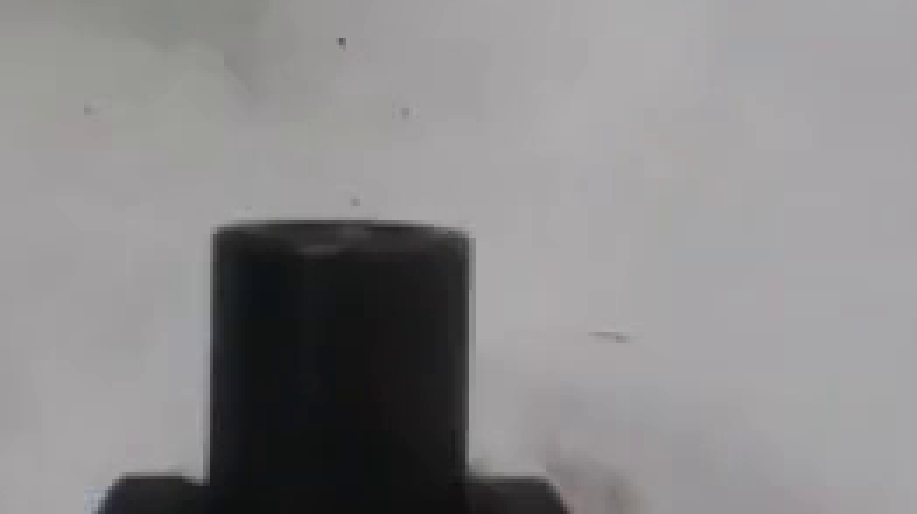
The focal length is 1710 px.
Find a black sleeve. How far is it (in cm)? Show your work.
Location: (337, 417)
Edges: (208, 494), (467, 494)
Span in the image = 467 − 208 = 259 px
Actual span ≈ 1.7 cm
Depth = focal length × actual span / span in the image = 1710 × 1.7 / 259 = 11.2 cm
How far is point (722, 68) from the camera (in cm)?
26.5
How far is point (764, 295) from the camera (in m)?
0.259
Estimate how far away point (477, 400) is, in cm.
25.0
